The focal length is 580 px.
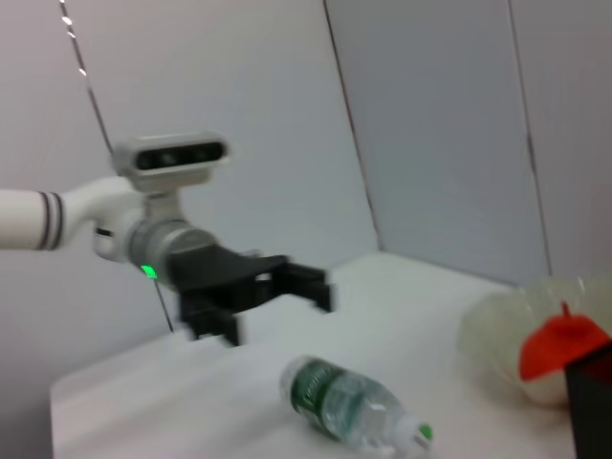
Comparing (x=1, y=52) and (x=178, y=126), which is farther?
(x=178, y=126)

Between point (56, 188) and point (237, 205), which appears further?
point (237, 205)

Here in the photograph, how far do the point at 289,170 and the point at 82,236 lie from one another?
1.137ft

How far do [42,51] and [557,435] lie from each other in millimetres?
803

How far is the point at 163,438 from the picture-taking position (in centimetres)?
63.4

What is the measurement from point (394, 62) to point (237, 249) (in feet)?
1.29

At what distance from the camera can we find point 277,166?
0.99 meters

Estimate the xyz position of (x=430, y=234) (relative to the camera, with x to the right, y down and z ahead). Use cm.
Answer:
(18.8, 0.6, 92.0)

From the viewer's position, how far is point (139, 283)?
92.7 centimetres

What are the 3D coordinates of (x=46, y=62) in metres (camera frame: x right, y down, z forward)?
(-0.379, -0.240, 0.834)

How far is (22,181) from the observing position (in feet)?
2.75

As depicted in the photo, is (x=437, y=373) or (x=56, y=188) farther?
(x=56, y=188)

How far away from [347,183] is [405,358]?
440 mm

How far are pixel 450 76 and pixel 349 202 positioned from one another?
346 mm

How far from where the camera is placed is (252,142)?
3.164 feet

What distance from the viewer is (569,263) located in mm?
682

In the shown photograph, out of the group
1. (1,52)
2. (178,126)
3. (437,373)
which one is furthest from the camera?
(178,126)

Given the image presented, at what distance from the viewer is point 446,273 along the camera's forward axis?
888 millimetres

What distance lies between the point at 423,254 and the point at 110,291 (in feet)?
1.66

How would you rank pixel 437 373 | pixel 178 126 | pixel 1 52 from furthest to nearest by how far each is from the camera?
1. pixel 178 126
2. pixel 1 52
3. pixel 437 373

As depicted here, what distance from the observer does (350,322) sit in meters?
0.80

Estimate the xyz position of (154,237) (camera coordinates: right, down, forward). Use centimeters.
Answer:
(-14.1, 0.6, 51.7)

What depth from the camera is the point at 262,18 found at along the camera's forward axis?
94.4cm
